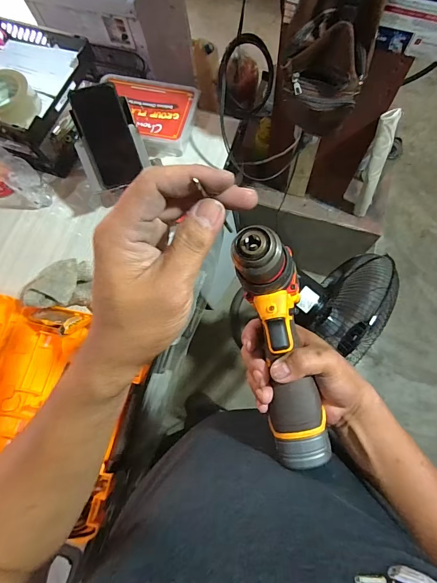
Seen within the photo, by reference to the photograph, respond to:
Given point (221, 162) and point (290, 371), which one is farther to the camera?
point (221, 162)

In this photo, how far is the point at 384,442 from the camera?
0.350m

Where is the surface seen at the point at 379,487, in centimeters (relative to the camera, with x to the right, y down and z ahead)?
(16.1, 19.1, 35.4)

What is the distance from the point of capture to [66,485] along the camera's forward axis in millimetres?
290

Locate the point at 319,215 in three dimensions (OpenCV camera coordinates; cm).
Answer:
(32.7, -25.0, 108.0)

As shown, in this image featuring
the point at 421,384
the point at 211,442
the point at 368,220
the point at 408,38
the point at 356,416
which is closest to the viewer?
the point at 356,416

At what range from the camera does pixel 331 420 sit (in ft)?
1.176

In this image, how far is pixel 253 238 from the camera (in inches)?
10.39

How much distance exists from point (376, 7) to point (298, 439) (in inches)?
22.42

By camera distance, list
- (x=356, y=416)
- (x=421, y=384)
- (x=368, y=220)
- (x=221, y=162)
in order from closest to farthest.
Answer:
(x=356, y=416)
(x=221, y=162)
(x=368, y=220)
(x=421, y=384)

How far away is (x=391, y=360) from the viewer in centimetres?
144.9

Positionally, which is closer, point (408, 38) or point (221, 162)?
point (408, 38)

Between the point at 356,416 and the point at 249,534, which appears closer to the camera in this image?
the point at 249,534

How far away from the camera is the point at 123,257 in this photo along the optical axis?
0.203 m

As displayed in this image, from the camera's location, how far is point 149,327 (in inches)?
8.45

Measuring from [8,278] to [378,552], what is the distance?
775 mm

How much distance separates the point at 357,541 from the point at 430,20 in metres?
0.676

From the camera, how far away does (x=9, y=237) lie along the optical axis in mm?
776

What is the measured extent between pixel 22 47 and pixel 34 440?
0.877m

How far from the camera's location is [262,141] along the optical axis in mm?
988

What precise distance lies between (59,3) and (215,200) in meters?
1.011

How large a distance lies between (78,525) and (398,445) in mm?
461

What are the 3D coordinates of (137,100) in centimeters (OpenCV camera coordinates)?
(-17.9, -42.8, 74.7)
